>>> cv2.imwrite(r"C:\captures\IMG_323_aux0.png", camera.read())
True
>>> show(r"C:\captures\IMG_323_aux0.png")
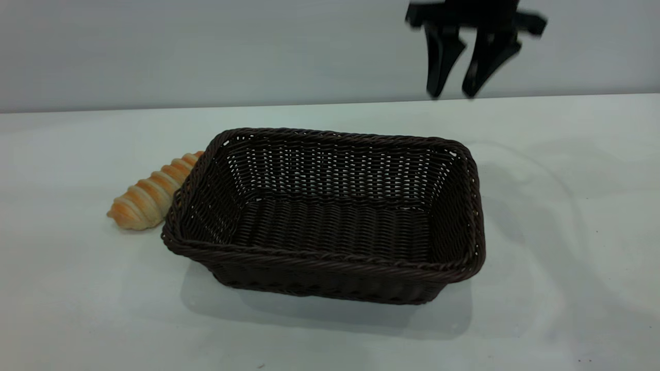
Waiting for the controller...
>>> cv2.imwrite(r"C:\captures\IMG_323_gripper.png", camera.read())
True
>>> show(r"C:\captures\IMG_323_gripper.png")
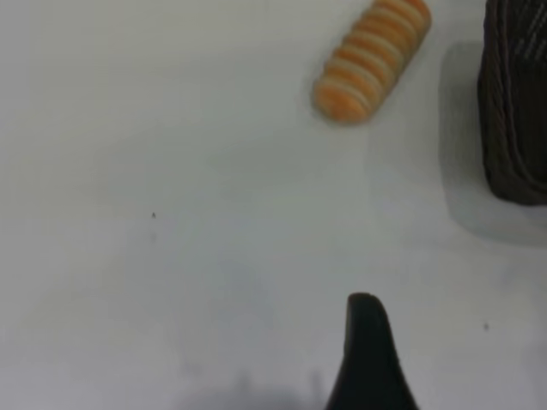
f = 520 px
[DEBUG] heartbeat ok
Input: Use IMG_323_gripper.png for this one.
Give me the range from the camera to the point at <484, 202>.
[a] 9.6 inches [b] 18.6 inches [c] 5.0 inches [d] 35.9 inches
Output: [b]
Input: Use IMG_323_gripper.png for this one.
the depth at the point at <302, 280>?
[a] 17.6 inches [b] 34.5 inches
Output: [a]
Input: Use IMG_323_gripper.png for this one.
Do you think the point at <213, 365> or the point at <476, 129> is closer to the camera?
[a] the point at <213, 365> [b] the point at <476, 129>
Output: [a]
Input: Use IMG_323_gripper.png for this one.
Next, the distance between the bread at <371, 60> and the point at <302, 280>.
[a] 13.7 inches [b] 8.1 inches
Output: [b]
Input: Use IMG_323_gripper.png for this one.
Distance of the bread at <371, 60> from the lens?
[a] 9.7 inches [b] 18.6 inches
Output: [b]
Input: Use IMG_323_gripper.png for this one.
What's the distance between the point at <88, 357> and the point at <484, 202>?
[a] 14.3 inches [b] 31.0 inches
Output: [a]
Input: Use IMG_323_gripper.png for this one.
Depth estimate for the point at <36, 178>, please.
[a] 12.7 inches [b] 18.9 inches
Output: [b]
